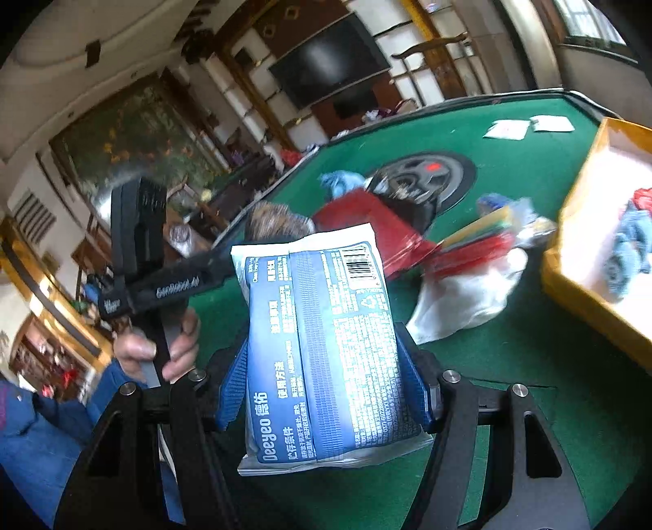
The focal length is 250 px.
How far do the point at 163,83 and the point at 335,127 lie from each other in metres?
2.663

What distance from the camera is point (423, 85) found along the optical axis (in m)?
1.721

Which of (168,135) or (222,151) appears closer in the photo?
(168,135)

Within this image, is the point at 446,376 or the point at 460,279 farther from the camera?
the point at 460,279

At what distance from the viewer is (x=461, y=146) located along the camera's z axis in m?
0.331

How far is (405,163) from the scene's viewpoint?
383 millimetres

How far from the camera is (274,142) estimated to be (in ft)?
9.519

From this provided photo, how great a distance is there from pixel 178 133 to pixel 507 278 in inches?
147.87

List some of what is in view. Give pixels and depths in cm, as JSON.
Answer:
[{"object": "blue-and-white wipes pack", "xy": [322, 347], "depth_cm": 9.9}, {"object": "white plastic bag", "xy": [469, 298], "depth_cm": 13.0}]

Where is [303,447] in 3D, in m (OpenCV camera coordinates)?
(-0.007, 0.069, 0.078)

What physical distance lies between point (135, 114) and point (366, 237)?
376.6cm

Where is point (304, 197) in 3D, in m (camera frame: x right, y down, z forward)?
(-0.038, -0.144, 0.510)

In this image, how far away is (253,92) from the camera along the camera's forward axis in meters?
2.402

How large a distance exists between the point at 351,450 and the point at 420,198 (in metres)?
0.281

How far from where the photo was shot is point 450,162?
1.026 ft

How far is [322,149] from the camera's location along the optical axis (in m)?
0.772

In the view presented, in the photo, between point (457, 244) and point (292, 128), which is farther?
point (292, 128)

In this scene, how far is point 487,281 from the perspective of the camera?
12.4 centimetres
